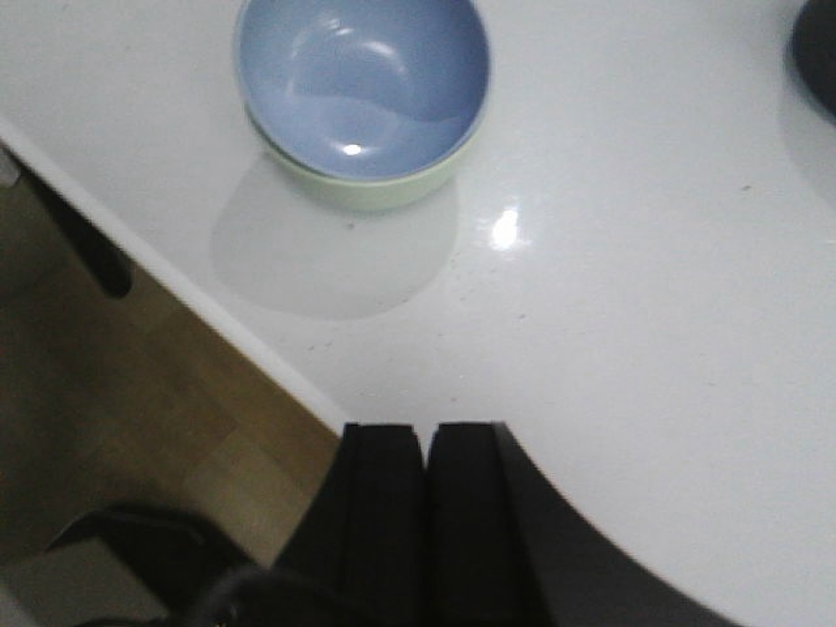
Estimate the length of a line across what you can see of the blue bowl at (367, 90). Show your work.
True span ~ 12.8 cm
Opposite edges: (242, 90), (486, 90)
Span in the image = 486 - 242 = 244 px
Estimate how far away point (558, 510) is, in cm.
8.7
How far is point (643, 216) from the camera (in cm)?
39.0
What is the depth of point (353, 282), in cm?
36.3
